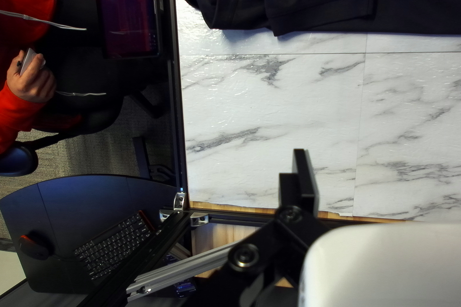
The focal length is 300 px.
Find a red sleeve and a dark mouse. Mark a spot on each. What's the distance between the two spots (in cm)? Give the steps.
Red sleeve: pixel (17, 114), depth ~ 73.3 cm
Dark mouse: pixel (33, 248), depth ~ 92.3 cm
Gap in the image plane ~ 40.2 cm
Depth gap = 92.3 - 73.3 = 19.0 cm
Straight-line distance = sqrt(gap in the image plane**2 + depth gap**2) = sqrt(40.2**2 + 19.0**2) = 44.5 cm
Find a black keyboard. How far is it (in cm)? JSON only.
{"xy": [114, 239], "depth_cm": 85.7}
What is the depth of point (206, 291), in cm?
8.8
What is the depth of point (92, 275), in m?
0.909
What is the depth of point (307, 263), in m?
0.075
